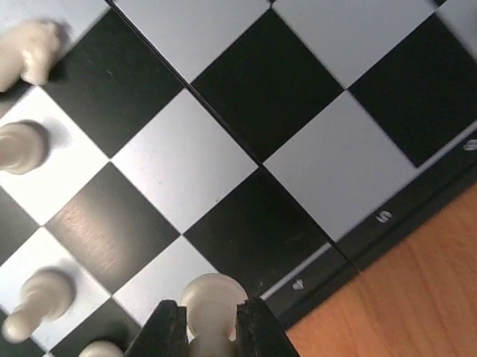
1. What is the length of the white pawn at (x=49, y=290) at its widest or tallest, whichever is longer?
I make the white pawn at (x=49, y=290) about 2.6 cm.
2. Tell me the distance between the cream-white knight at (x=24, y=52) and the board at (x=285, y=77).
The distance is about 7.3 cm.
